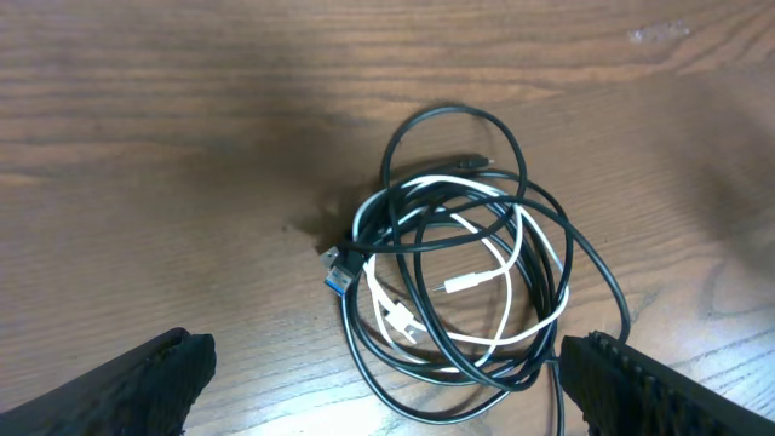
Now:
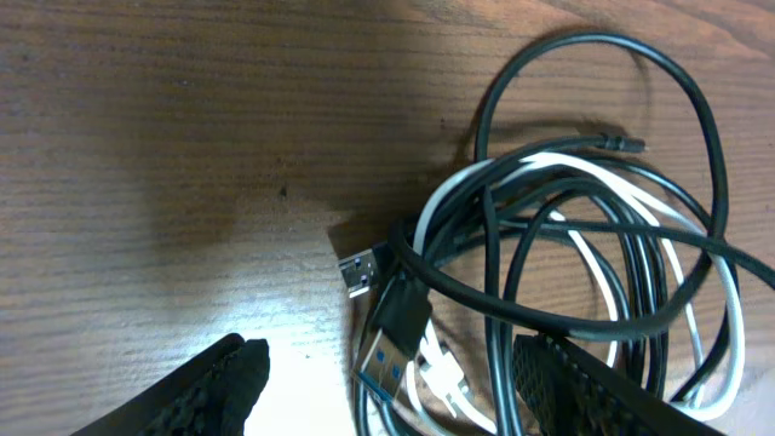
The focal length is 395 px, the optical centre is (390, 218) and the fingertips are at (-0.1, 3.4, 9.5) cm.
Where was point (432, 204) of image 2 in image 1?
[359, 214]
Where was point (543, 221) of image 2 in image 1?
[432, 213]
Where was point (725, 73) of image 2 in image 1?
[538, 107]
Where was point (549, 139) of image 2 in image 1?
[426, 169]
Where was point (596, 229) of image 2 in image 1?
[467, 212]
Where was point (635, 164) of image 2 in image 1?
[486, 171]
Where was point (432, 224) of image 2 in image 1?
[361, 223]
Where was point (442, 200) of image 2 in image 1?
[364, 211]
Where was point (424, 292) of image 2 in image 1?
[362, 257]
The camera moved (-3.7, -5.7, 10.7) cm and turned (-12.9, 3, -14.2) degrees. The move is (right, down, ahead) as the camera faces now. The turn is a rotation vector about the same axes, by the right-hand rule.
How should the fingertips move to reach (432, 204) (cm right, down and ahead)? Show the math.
Same point in image 1: (359, 214)
Lens distortion: small
Without the rotation = (359, 214) rotated by (12.9, -3, 14.2) degrees = (350, 113)
Disparity in y = 113 - 204 = -91 px
Pixels from centre = 113 - 218 = -105 px
Depth = (focal length * move down - pixels from centre * move ahead) / disparity = (395 * (-5.7) - (-105) * 10.7) / (-91) = (-2251.5 - (-1123.5)) / (-91) = -1128 / (-91) = 12.4 cm
Right of the camera = (x - centre x) * depth / focal length = (432 - 390) * 12.4 / 395 = 1.3 cm
Down from the camera = (y - centre y) * depth / focal length = (204 - 218) * 12.4 / 395 = -0.4 cm
Offset = (right, down, depth) - fingertips = (1.3, -0.4, 12.4) - (-0.1, 3.4, 9.5) = (1.4, -3.8, 2.9) cm
Between the fingers? no
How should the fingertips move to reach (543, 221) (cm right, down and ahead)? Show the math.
Same point in image 1: (432, 213)
Lens distortion: small
Without the rotation = (432, 213) rotated by (12.9, -3, 14.2) degrees = (423, 132)
Disparity in x = 423 - 543 = -120 px
Pixels from centre = 423 - 390 = 33 px
Depth = (focal length * move right - pixels from centre * move ahead) / disparity = (395 * (-3.7) - 33 * 10.7) / (-120) = (-1461.5 - 353.1) / (-120) = -1814.6 / (-120) = 15.1 cm
Right of the camera = (x - centre x) * depth / focal length = (543 - 390) * 15.1 / 395 = 5.8 cm
Down from the camera = (y - centre y) * depth / focal length = (221 - 218) * 15.1 / 395 = 0.1 cm
Offset = (right, down, depth) - fingertips = (5.8, 0.1, 15.1) - (-0.1, 3.4, 9.5) = (5.9, -3.3, 5.6) cm
Between the fingers? no
